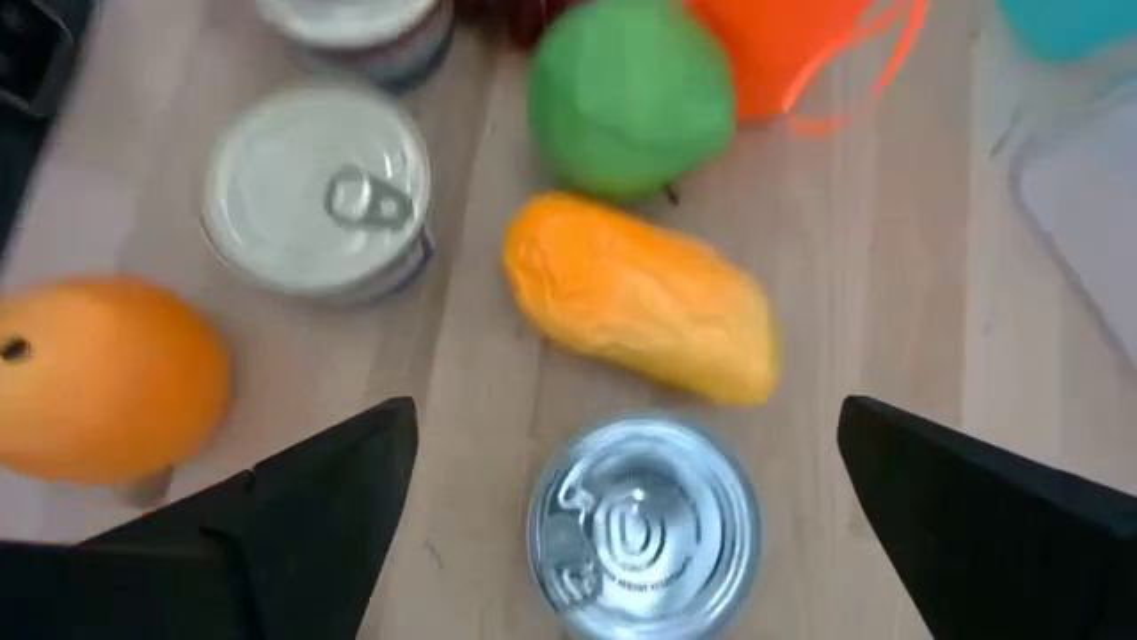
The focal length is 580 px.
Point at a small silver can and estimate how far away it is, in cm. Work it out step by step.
Location: (642, 523)
Opposite edges: (528, 527), (759, 527)
Size in the image = 759 - 528 = 231 px
True size ≈ 8.4 cm
Depth = focal length * true size / size in the image = 580 * 8.4 / 231 = 21.1 cm
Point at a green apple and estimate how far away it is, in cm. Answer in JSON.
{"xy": [633, 98], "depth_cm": 19.5}
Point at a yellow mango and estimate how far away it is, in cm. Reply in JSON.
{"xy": [644, 320], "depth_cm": 20.3}
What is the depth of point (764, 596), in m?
0.237
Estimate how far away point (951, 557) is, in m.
0.078
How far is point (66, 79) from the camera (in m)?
0.250
